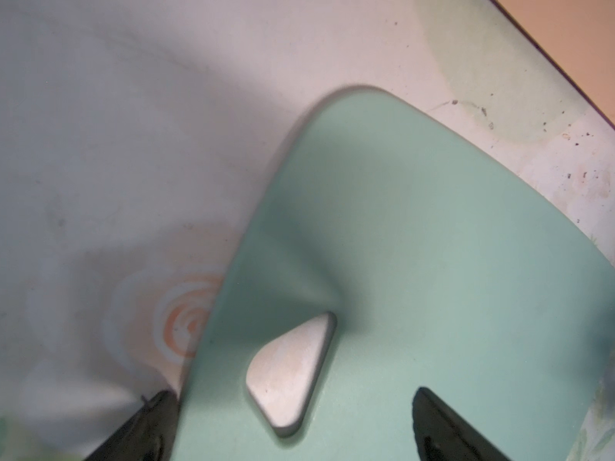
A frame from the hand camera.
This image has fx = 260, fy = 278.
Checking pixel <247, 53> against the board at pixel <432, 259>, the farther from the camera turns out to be the board at pixel <432, 259>.
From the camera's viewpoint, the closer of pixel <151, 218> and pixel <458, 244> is pixel <151, 218>.
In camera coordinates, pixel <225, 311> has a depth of 9.6 cm.
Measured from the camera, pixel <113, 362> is 8.4 cm away.
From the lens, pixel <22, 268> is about 7.1 cm away.
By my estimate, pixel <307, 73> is 9.4 cm from the camera.
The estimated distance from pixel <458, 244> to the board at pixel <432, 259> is 1.8 cm.
